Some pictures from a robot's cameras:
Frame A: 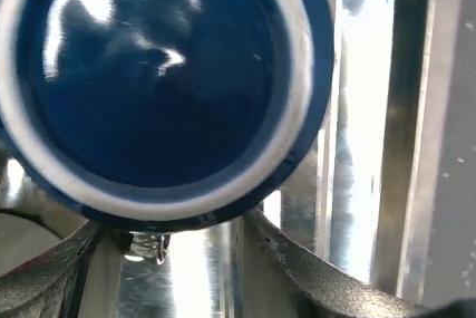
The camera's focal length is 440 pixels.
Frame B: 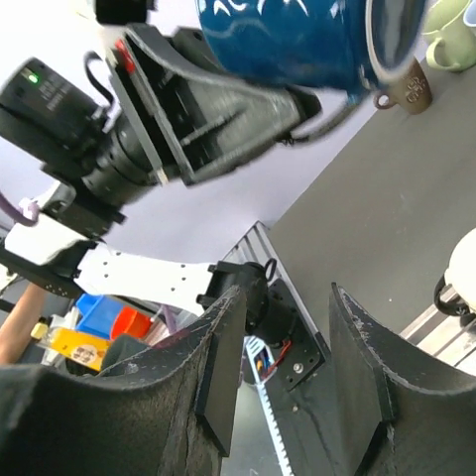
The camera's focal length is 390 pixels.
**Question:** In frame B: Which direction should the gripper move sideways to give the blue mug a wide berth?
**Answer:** Left.

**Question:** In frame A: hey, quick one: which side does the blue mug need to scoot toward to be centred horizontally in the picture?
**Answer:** Right.

